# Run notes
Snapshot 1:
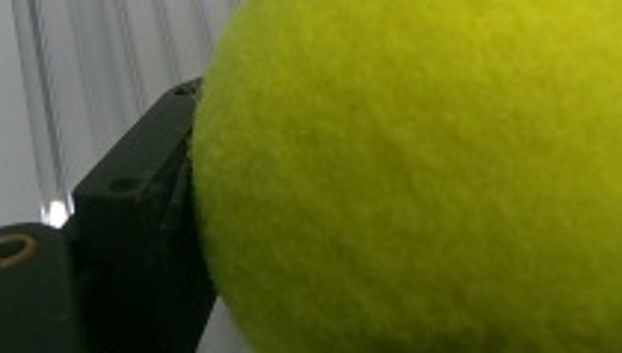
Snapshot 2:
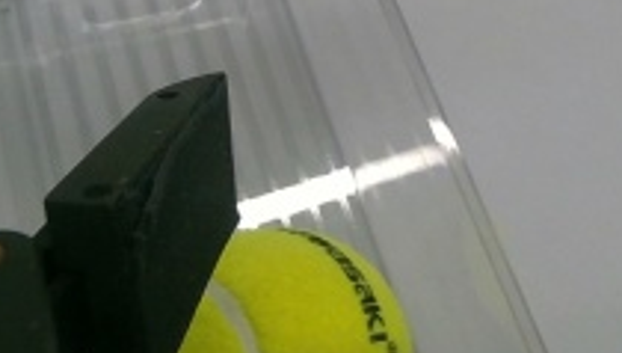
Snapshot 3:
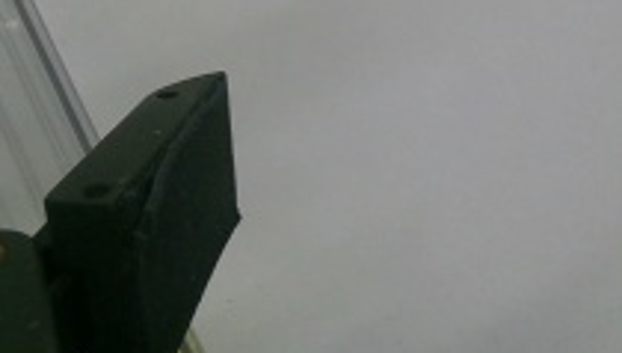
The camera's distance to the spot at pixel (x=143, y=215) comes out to 0.072 m.
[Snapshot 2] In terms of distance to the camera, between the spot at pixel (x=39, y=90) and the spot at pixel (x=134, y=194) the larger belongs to the spot at pixel (x=39, y=90).
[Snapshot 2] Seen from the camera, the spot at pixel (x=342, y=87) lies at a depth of 0.234 m.
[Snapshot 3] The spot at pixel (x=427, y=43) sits 0.235 m from the camera.
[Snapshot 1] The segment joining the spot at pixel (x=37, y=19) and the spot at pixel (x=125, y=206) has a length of 0.133 m.
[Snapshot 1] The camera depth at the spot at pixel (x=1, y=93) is 0.179 m.
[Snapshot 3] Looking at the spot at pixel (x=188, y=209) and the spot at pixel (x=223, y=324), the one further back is the spot at pixel (x=223, y=324).
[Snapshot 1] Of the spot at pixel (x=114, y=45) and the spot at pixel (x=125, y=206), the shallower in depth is the spot at pixel (x=125, y=206).
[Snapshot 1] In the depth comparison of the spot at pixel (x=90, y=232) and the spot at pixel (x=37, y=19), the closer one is the spot at pixel (x=90, y=232).
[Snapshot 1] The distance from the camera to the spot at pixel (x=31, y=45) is 0.182 m.
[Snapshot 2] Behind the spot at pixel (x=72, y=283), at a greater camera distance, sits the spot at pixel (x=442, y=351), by 0.139 m.
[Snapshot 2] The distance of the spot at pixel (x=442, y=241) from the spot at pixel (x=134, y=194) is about 0.165 m.
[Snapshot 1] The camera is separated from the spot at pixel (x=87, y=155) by 0.176 m.
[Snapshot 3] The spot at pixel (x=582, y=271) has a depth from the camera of 0.220 m.
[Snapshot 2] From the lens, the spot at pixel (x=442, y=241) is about 0.222 m away.
